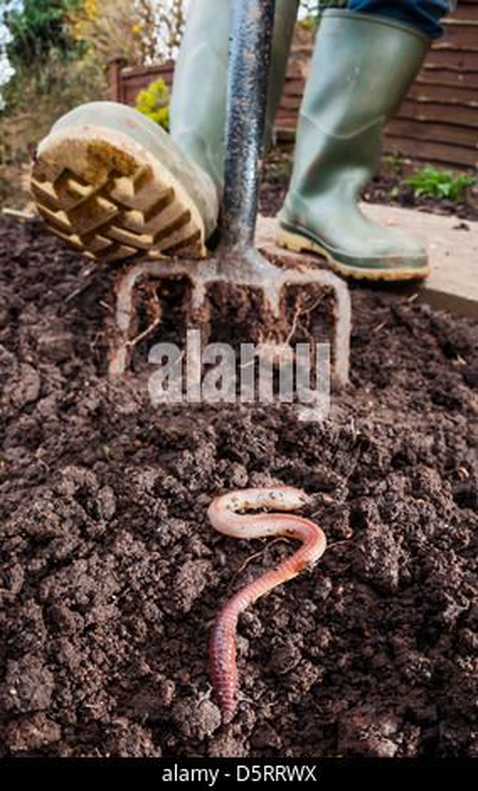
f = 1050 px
Prompt: Between the green wellington boot @ 352,145 and the boot sole @ 113,197, what's the distance? Answer in a sentence.
Response: In the real scene, the green wellington boot @ 352,145 and the boot sole @ 113,197 are separated by 40.3 centimetres, point to point.

Prompt: With the boot sole @ 113,197 as zero, what's the depth of the green wellington boot @ 352,145? Answer in a sentence.
Response: Relative to the boot sole @ 113,197, the green wellington boot @ 352,145 is further back by 30.8 centimetres.

Prompt: distance from camera to pixel 399,605? Answer in a sentence.
Response: Pixel 399,605 has a depth from the camera of 79.2 centimetres.

Prompt: Distance of pixel 369,69 from the lens? Answer in a sentence.
Response: The camera is separated from pixel 369,69 by 111.4 centimetres.

Prompt: What's the z-distance of pixel 91,551 from the camera? Answer in a sentence.
Response: Along the camera's viewing axis, pixel 91,551 is 81.5 centimetres out.

